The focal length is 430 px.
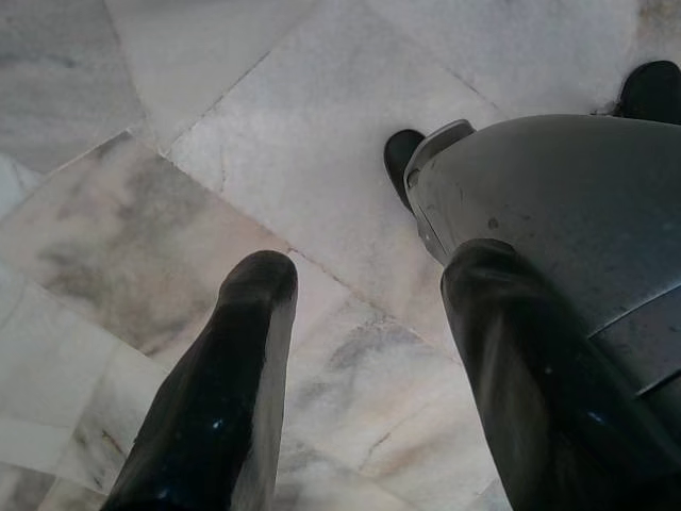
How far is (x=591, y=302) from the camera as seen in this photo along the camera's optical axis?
0.084 m

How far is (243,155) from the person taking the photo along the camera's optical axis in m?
0.577

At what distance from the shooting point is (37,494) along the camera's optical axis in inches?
30.71

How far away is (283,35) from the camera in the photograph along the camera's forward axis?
1.749 feet

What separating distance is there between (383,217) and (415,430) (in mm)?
349

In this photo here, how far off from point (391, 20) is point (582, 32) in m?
0.232

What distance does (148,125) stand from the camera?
57.2 centimetres

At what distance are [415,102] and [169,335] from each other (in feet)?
1.628

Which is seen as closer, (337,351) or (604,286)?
(604,286)

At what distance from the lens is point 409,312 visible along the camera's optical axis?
0.628 meters

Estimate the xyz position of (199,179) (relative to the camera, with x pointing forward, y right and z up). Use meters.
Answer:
(0.589, -0.200, 0.112)

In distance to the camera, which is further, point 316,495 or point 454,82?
point 316,495

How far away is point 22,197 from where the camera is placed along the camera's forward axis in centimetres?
61.3

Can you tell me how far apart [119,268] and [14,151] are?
214mm

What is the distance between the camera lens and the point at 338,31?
0.529 meters

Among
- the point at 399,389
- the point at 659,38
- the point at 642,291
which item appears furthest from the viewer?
the point at 399,389

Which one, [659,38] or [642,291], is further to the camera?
[659,38]

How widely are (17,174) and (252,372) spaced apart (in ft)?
2.352

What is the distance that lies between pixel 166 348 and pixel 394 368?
0.356 metres

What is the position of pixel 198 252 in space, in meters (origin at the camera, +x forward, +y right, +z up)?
(0.620, -0.212, 0.011)

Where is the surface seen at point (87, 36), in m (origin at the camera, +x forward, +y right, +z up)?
(0.543, -0.331, 0.288)

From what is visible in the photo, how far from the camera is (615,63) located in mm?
523

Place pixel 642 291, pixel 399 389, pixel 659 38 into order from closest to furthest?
1. pixel 642 291
2. pixel 659 38
3. pixel 399 389
